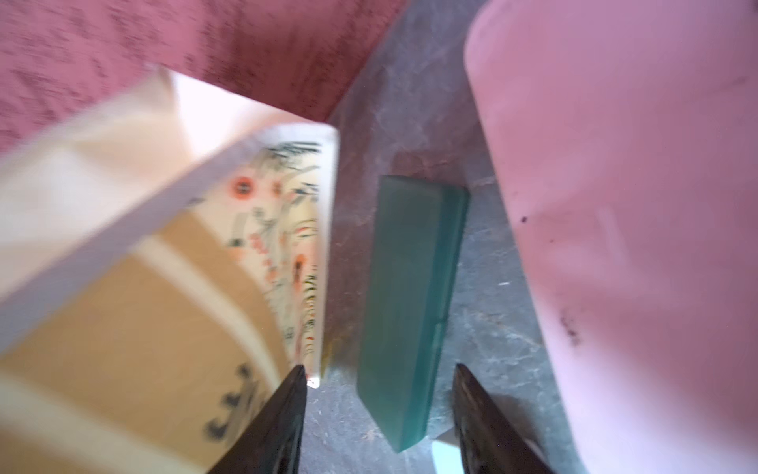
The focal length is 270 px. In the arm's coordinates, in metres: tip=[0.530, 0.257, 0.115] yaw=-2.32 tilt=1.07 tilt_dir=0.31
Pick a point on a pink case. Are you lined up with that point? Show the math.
Pink case: at (636, 205)
Going straight down, the gripper lands at: (525, 329)
Offset right in the image ≈ 0.052 m
Offset up in the image ≈ 0.059 m
Image right, in the arm's axes = (cos(yaw), sin(yaw)) = (cos(-2.32), sin(-2.32)) = (-0.681, -0.732)
Image up, in the arm's axes = (-sin(yaw), cos(yaw)) = (0.732, -0.681)
Move = offset right * image right + offset up * image up = 0.052 * (-0.681, -0.732) + 0.059 * (0.732, -0.681) = (0.008, -0.078) m
Target = tip + move = (0.530, 0.257) + (0.008, -0.078) = (0.538, 0.179) m
Length of the move = sqrt(0.008^2 + (-0.078)^2) = 0.078 m
Lined up (within 0.02 m)? 0.078 >= 0.02, so no
